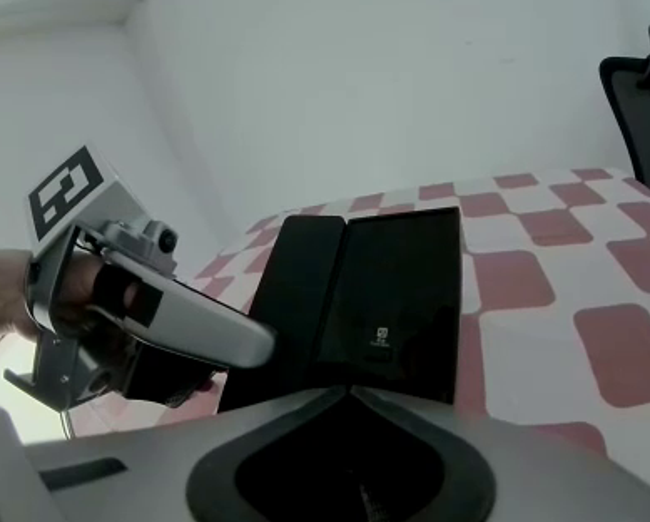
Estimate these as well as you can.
nearer of the surface at (482, 323) and the surface at (545, 79): the surface at (482, 323)
nearer of the surface at (283, 116) and the surface at (152, 158): the surface at (283, 116)
nearer of the surface at (493, 76) and the surface at (301, 116): the surface at (493, 76)
the surface at (388, 419) depth from viewpoint: 7.5 centimetres
dist the surface at (545, 79) to the surface at (301, 116): 96.4 centimetres
